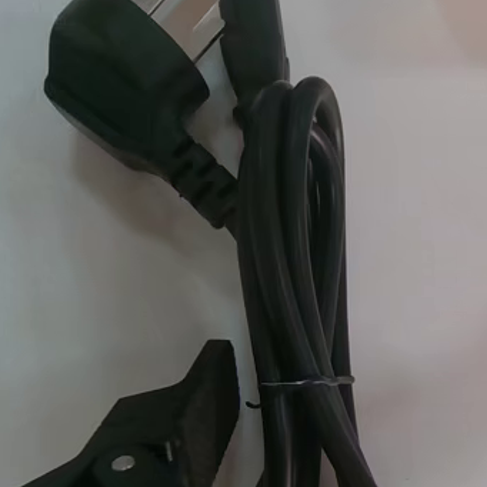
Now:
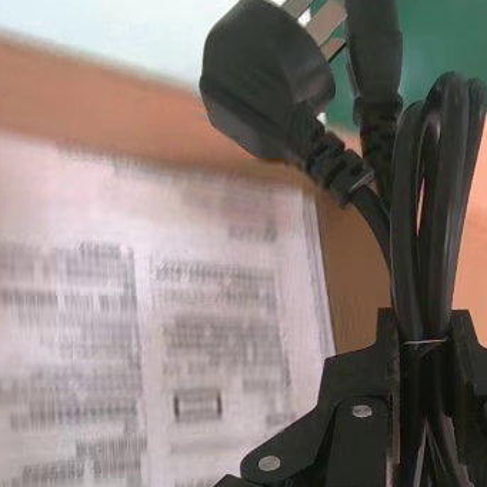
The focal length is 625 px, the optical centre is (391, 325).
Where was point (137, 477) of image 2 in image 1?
out of view
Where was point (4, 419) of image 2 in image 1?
out of view
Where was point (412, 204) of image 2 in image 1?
moved
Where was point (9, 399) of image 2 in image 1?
out of view
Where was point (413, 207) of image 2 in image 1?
moved
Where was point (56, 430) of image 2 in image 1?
out of view
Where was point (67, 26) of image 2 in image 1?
out of view
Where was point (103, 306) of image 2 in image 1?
out of view
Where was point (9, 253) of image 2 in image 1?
out of view
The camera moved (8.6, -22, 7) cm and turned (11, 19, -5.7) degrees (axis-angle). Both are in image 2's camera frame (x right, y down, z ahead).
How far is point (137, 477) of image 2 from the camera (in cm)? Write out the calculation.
In image 1: out of view, so can't triangulate
Depth by eye: about 21.2 cm
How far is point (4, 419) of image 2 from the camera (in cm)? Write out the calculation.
In image 1: out of view, so can't triangulate
Depth by eye: about 18.7 cm
